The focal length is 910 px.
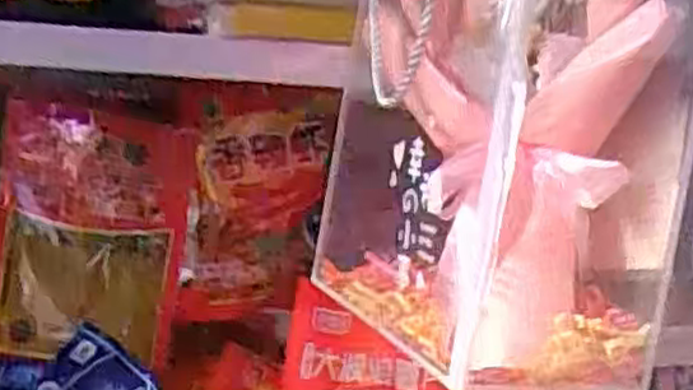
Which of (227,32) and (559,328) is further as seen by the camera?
(227,32)

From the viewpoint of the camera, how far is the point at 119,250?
827mm

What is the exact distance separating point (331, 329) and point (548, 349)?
397mm

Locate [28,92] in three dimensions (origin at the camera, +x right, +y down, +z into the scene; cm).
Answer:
(-27.1, -8.8, 78.6)

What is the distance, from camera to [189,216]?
81.1 centimetres

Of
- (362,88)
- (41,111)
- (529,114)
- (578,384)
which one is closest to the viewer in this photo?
(578,384)

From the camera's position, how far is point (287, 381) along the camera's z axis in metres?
0.818

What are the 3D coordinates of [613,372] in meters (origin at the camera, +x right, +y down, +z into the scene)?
(0.128, 0.085, 0.433)

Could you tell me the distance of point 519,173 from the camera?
0.471 metres

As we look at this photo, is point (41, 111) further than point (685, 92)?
Yes

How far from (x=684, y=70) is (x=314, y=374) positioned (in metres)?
0.474

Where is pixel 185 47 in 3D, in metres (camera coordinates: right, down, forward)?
(-0.105, -0.096, 0.598)

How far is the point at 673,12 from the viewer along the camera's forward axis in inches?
16.87

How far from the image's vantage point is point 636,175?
45.1 centimetres

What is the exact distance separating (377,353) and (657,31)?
44.6 centimetres

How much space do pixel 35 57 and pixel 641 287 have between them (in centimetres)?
41.9

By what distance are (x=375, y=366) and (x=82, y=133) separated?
32.6 centimetres

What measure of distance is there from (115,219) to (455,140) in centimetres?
40.6

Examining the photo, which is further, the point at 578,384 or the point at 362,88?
the point at 362,88

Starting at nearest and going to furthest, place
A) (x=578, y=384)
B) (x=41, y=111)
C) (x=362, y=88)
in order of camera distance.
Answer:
(x=578, y=384)
(x=362, y=88)
(x=41, y=111)

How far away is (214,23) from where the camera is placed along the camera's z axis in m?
0.633

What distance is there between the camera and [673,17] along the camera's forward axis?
43.2cm

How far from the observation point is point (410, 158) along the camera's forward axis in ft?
1.475
